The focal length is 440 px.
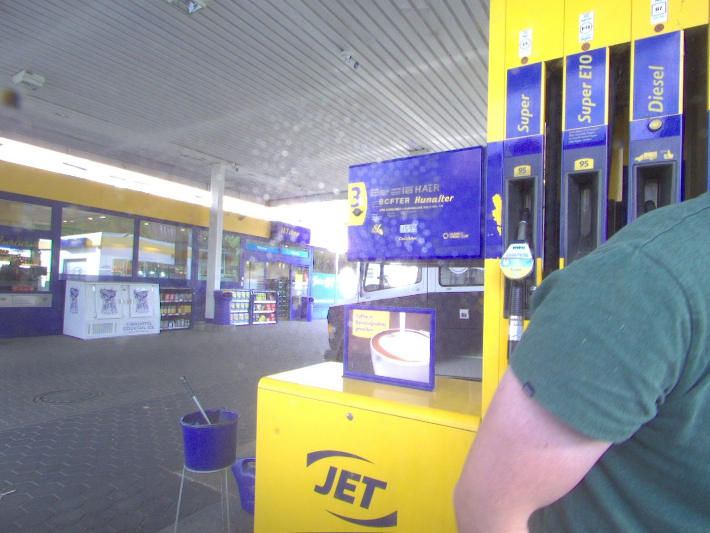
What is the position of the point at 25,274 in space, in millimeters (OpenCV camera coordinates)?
(-8455, 207, 10945)

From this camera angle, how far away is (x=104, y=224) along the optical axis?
13.0 metres

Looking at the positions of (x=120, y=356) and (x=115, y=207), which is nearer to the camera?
(x=120, y=356)

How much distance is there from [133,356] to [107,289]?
8.04ft

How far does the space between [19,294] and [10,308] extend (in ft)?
0.99

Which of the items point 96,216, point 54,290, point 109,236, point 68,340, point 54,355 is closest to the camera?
point 54,355

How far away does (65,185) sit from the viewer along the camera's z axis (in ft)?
31.4

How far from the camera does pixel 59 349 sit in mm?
7907

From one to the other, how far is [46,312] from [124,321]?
5.12 ft

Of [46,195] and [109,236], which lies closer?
[46,195]

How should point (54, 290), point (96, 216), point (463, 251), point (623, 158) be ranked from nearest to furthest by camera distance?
point (623, 158) < point (463, 251) < point (54, 290) < point (96, 216)

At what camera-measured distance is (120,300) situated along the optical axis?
9832mm

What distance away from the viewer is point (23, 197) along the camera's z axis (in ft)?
29.4

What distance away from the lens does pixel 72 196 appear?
31.9ft

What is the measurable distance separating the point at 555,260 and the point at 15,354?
29.3 feet

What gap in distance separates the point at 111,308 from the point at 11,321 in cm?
185

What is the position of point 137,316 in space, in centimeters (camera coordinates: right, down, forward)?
(-516, 115, 1018)

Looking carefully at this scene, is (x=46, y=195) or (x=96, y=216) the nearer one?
(x=46, y=195)

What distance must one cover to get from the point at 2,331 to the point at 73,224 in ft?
18.2

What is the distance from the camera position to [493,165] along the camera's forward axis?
1205 millimetres

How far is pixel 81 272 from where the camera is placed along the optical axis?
34.6 feet

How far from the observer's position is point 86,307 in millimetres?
9208

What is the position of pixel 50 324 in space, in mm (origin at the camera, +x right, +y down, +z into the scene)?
(-6720, 1245, 9407)
